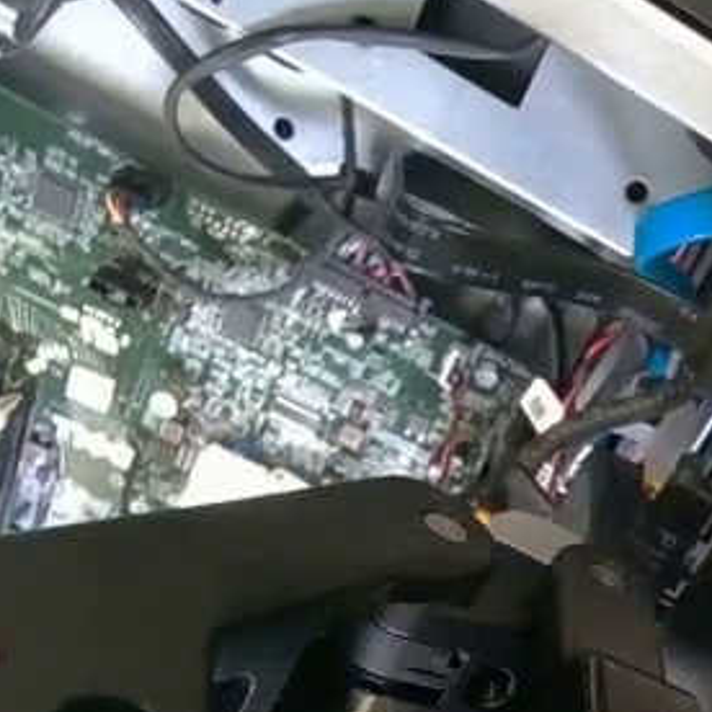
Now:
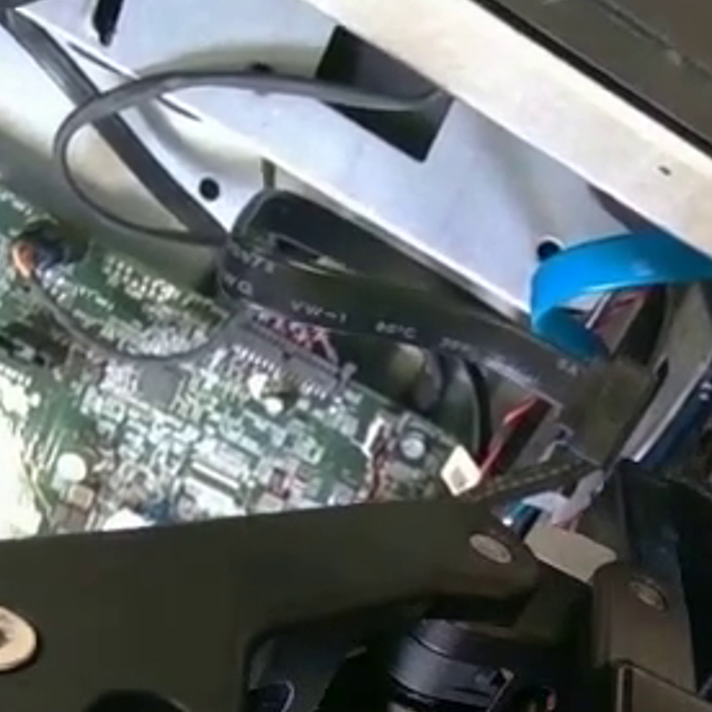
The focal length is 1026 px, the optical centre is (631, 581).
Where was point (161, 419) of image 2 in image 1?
[245, 355]
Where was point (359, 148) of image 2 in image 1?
[458, 96]
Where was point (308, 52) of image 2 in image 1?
[409, 4]
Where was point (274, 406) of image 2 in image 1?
[354, 340]
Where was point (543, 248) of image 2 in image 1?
[632, 188]
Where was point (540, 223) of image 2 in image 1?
[634, 165]
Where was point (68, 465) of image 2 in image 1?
[158, 403]
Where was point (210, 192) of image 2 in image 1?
[284, 131]
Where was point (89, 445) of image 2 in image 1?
[177, 382]
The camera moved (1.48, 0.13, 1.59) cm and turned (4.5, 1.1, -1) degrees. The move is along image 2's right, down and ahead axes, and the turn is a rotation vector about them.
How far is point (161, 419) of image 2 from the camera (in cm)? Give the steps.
Match in image 1: (245, 355)
Lens distortion: small
Without the rotation = (245, 355) rotated by (-4.5, -1.1, 1) degrees = (231, 430)
Disparity in x = 231 - 161 = 70 px
Pixels from centre = 231 - 631 = -400 px
Depth = (focal length * move right - pixels from centre * move ahead) / disparity = (1026 * 1.48 - (-400) * 1.59) / 70 = (1518.48 - (-636)) / 70 = 2154.48 / 70 = 30.8 cm
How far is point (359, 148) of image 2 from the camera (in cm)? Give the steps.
Match in image 1: (458, 96)
Lens distortion: small
Without the rotation = (458, 96) rotated by (-4.5, -1.1, 1) degrees = (451, 187)
Disparity in x = 451 - 359 = 92 px
Pixels from centre = 451 - 631 = -180 px
Depth = (focal length * move right - pixels from centre * move ahead) / disparity = (1026 * 1.48 - (-180) * 1.59) / 92 = (1518.48 - (-286.2)) / 92 = 1804.68 / 92 = 19.6 cm
